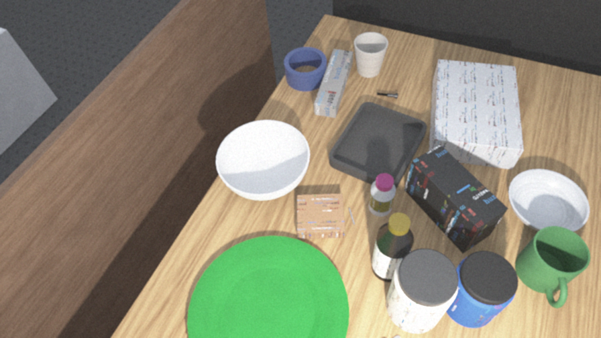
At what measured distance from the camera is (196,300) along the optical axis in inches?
27.93

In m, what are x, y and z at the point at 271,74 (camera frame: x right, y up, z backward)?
(-0.095, 0.310, -1.411)

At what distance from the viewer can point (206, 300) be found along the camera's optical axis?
0.711m

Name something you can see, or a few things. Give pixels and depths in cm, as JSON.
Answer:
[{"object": "mug", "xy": [557, 255], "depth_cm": 72.0}, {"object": "box", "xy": [453, 198], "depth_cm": 69.6}, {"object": "tray", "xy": [377, 143], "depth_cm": 88.7}]

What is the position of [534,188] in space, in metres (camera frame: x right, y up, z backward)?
(0.433, -0.037, -0.800)

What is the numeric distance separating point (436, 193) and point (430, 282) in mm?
191

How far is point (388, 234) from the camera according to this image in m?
0.620

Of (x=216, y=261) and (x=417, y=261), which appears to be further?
(x=216, y=261)

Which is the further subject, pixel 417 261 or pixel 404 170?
pixel 404 170

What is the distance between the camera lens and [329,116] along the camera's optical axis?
0.938m

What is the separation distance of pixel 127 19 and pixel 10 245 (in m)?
2.017

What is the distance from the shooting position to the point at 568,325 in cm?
66.8

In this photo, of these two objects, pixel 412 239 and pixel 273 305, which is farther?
pixel 273 305

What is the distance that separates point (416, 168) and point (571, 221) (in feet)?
0.941

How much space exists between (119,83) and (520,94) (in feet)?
2.723

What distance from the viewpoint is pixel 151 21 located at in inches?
93.45

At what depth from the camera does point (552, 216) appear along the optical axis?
0.769m

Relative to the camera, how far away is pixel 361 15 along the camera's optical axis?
120.2cm
